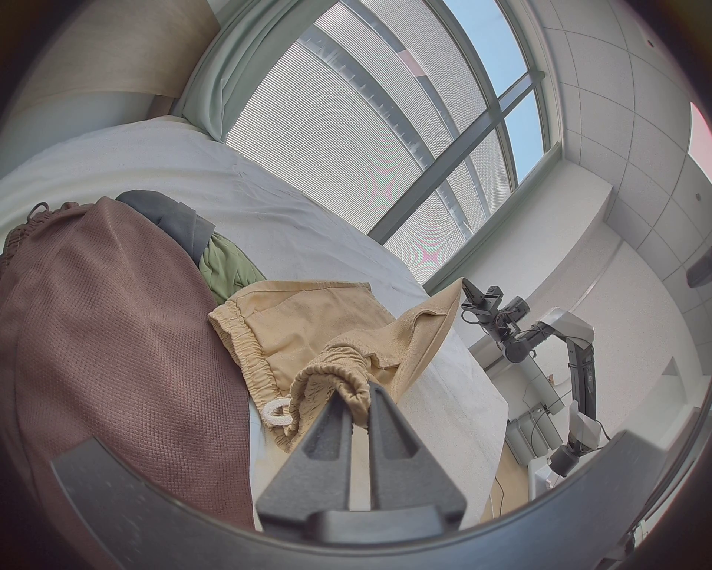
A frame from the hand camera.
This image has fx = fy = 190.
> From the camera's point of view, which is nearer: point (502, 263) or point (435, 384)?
point (435, 384)
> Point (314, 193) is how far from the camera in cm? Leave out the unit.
117.9
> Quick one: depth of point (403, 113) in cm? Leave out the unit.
99.0
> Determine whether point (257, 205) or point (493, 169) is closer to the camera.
point (257, 205)
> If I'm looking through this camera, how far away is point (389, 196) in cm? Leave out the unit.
143.6
